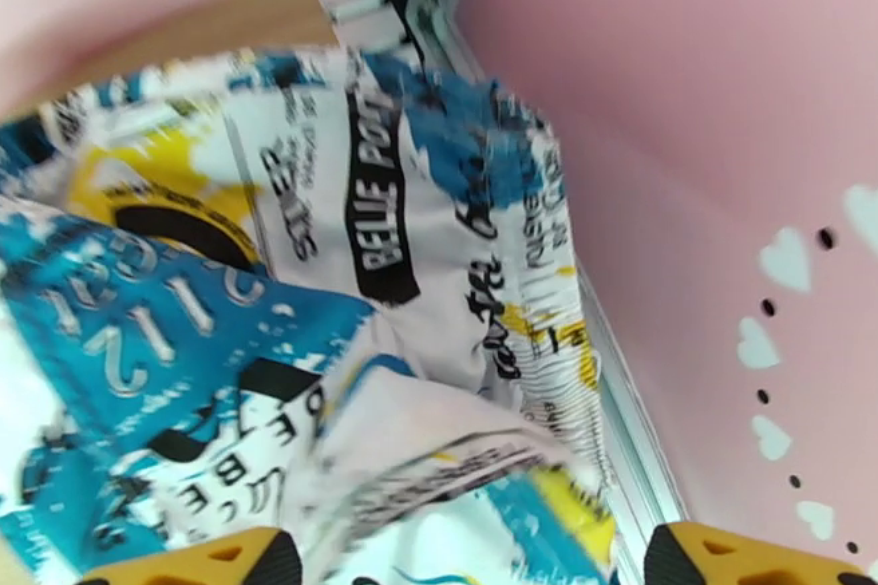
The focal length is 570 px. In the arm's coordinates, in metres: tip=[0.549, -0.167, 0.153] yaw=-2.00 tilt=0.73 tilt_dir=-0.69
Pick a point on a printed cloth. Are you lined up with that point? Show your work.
Printed cloth: pixel (133, 394)
Where the gripper would land, going straight down: (427, 504)
Gap right in the picture ≈ -0.080 m
Gap up in the picture ≈ 0.028 m
Picture right, in the arm's axes = (cos(yaw), sin(yaw)) = (cos(-2.00), sin(-2.00)) = (-0.416, -0.909)
Picture up, in the arm's axes = (-sin(yaw), cos(yaw)) = (0.909, -0.416)
Move = gap right × picture right + gap up × picture up = -0.080 × (-0.416, -0.909) + 0.028 × (0.909, -0.416) = (0.059, 0.061) m
Target = tip + move = (0.549, -0.167) + (0.059, 0.061) = (0.608, -0.106) m
Length of the move = √(0.059² + 0.061²) = 0.085 m
Lined up (within 0.02 m)? 0.085 ≥ 0.02, so no
